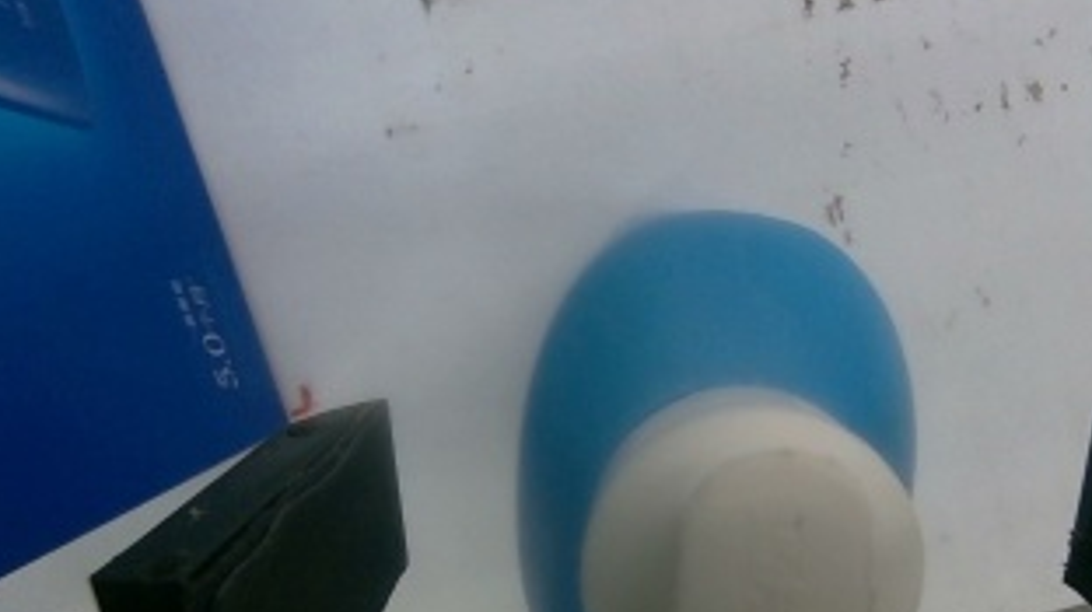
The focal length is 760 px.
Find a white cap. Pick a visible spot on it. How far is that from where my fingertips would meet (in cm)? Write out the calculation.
Where the fingertips would meet: pixel (723, 432), depth ≈ 11.4 cm
White cap: pixel (754, 564), depth ≈ 6.3 cm
Ahead = object depth − fingertip depth = 6.3 − 11.4 = -5.1 cm
Right of the fingertips ≈ -0.2 cm
Down from the fingertips ≈ 0.8 cm
Distance = √(ahead² + right² + down²) = √((-5.1)² + (-0.2)² + 0.8²) = 5.2 cm
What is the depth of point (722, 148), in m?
0.245
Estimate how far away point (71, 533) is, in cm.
15.5
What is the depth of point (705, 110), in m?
0.242
